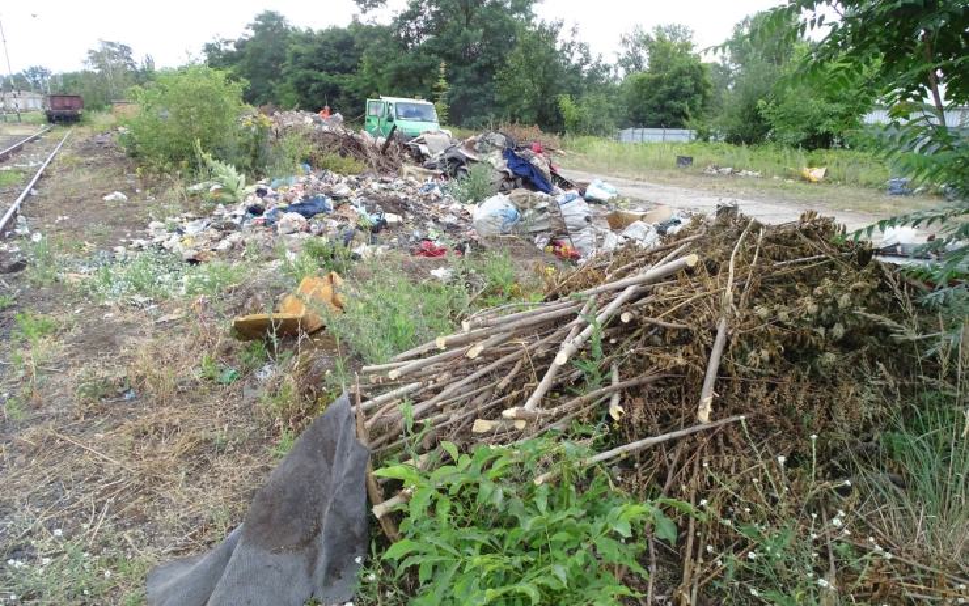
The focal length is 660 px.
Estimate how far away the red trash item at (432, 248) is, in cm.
703.1
